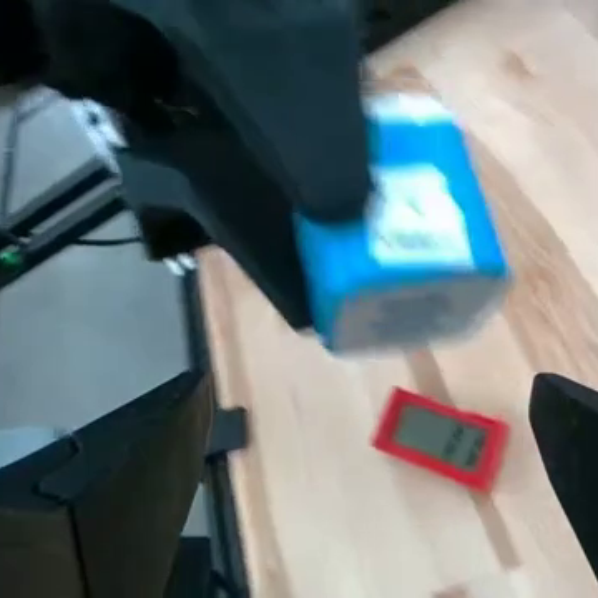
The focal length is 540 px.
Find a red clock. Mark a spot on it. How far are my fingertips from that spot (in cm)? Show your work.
Where the fingertips would meet: at (375, 392), depth ≈ 10.9 cm
Red clock: at (446, 439), depth ≈ 27.1 cm
Ahead = object depth - fingertip depth = 27.1 - 10.9 = 16.2 cm
Right of the fingertips ≈ 5.1 cm
Down from the fingertips ≈ 5.1 cm
Distance = √(ahead² + right² + down²) = √(16.2² + 5.1² + 5.1²) = 17.7 cm
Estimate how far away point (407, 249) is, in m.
0.086
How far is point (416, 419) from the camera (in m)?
0.283
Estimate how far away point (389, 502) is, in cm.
28.3
